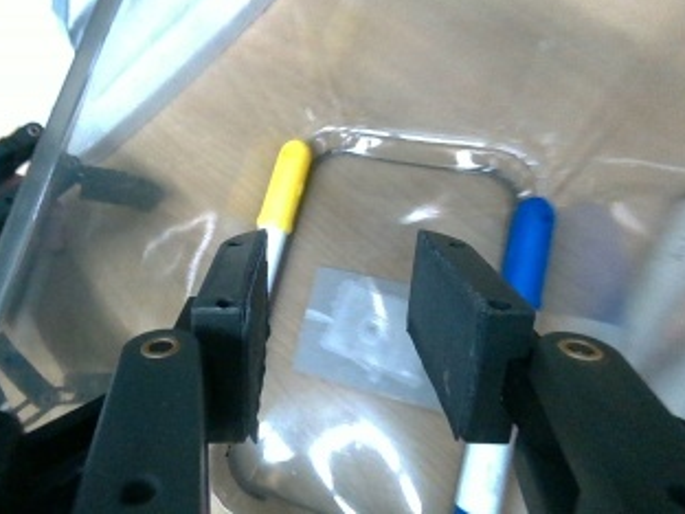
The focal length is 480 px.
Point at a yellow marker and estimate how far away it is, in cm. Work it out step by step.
Pixel: (293, 165)
Edge pixels: (261, 208), (294, 219)
Span in pixels = sqrt((294 - 261)^2 + (219 - 208)^2) = 35 px
Physical span ≈ 1.7 cm
Depth = focal length * physical span / span in pixels = 480 * 1.7 / 35 = 23.3 cm
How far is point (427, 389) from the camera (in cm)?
20.7
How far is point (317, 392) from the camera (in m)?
0.219
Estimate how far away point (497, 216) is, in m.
0.217
